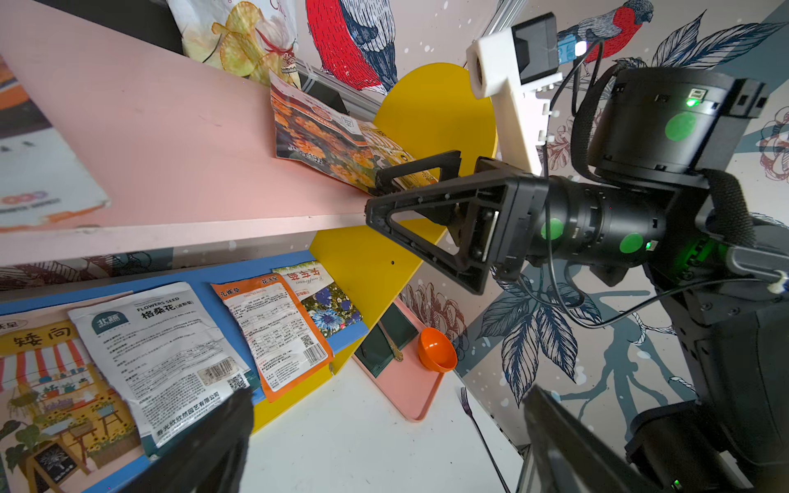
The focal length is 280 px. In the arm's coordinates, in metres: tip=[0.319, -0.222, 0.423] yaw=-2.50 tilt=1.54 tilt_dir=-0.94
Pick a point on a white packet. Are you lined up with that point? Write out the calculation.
White packet: at (162, 354)
Spot straight below the gripper: (378, 410)
Error right in the picture ≈ -0.133 m
Error up in the picture ≈ 0.142 m
Picture right, in the arm's axes = (cos(yaw), sin(yaw)) = (cos(-2.50), sin(-2.50)) = (-0.801, -0.598)
Picture up, in the arm's axes = (-sin(yaw), cos(yaw)) = (0.598, -0.801)
Move = error right × picture right + error up × picture up = -0.133 × (-0.801, -0.598) + 0.142 × (0.598, -0.801) = (0.191, -0.034) m
Target = tip + move = (0.319, -0.222) + (0.191, -0.034) = (0.510, -0.256) m
Length of the move = √(0.191² + (-0.034)²) = 0.194 m
Lined up (within 0.02 m)? 0.194 ≥ 0.02, so no
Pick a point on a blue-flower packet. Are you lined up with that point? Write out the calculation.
Blue-flower packet: at (329, 303)
Spot straight below the gripper: (378, 410)
Error right in the picture ≈ 0.025 m (measured parallel to the ground, though from here the point appears left of the landing spot)
Error up in the picture ≈ 0.317 m
Picture right, in the arm's axes = (cos(yaw), sin(yaw)) = (cos(-2.50), sin(-2.50)) = (-0.801, -0.598)
Picture up, in the arm's axes = (-sin(yaw), cos(yaw)) = (0.598, -0.801)
Move = error right × picture right + error up × picture up = 0.025 × (-0.801, -0.598) + 0.317 × (0.598, -0.801) = (0.170, -0.269) m
Target = tip + move = (0.319, -0.222) + (0.170, -0.269) = (0.489, -0.491) m
Length of the move = √(0.170² + (-0.269)²) = 0.318 m
Lined up (within 0.02 m)? 0.318 ≥ 0.02, so no
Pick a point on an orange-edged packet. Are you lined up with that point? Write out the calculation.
Orange-edged packet: at (277, 333)
Spot straight below the gripper: (378, 410)
Error right in the picture ≈ -0.034 m
Error up in the picture ≈ 0.227 m
Picture right, in the arm's axes = (cos(yaw), sin(yaw)) = (cos(-2.50), sin(-2.50)) = (-0.801, -0.598)
Picture up, in the arm's axes = (-sin(yaw), cos(yaw)) = (0.598, -0.801)
Move = error right × picture right + error up × picture up = -0.034 × (-0.801, -0.598) + 0.227 × (0.598, -0.801) = (0.163, -0.161) m
Target = tip + move = (0.319, -0.222) + (0.163, -0.161) = (0.482, -0.383) m
Length of the move = √(0.163² + (-0.161)²) = 0.229 m
Lined up (within 0.02 m)? 0.229 ≥ 0.02, so no
